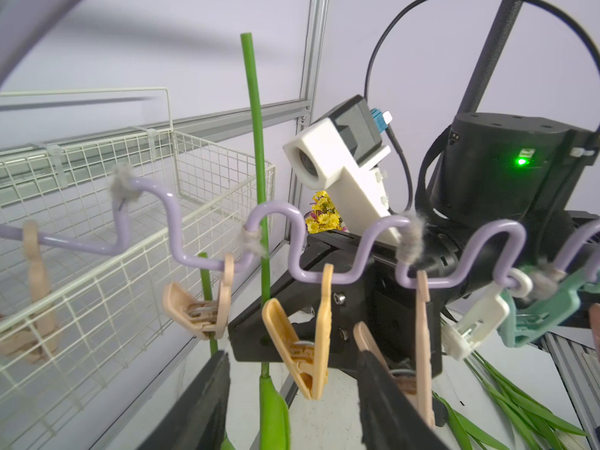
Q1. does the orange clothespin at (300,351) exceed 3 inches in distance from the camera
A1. Yes

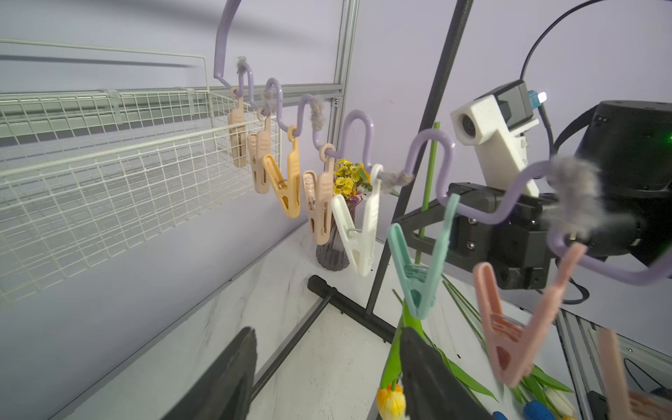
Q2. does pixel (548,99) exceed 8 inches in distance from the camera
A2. Yes

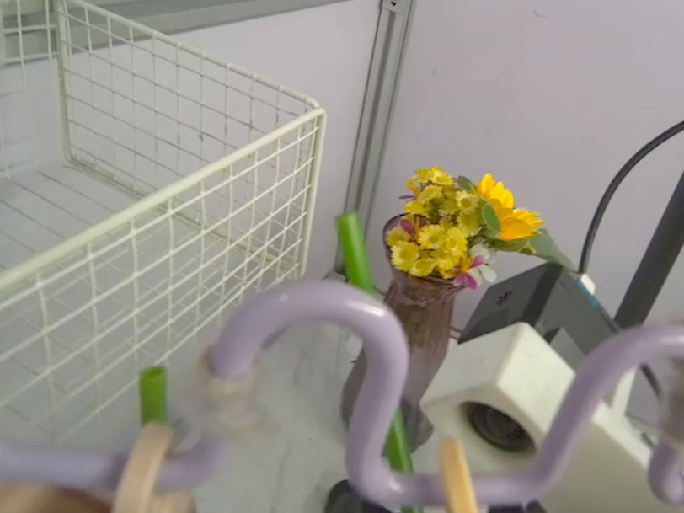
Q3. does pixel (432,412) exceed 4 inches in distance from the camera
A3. Yes

